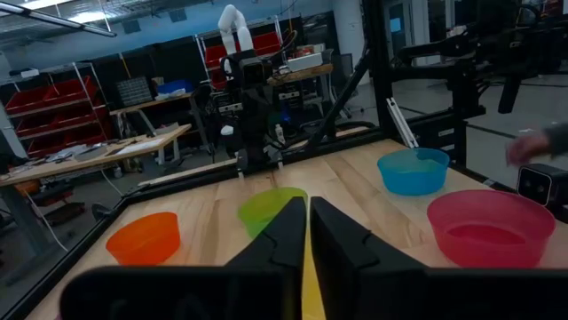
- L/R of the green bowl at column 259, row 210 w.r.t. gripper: Left
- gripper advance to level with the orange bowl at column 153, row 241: 29.1 centimetres
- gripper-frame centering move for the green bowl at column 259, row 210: 5.9 centimetres to the left, then 20.3 centimetres down
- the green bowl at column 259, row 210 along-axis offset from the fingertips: 36.3 centimetres
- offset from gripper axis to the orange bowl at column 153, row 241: 22.5 centimetres to the left, then 22.0 centimetres down
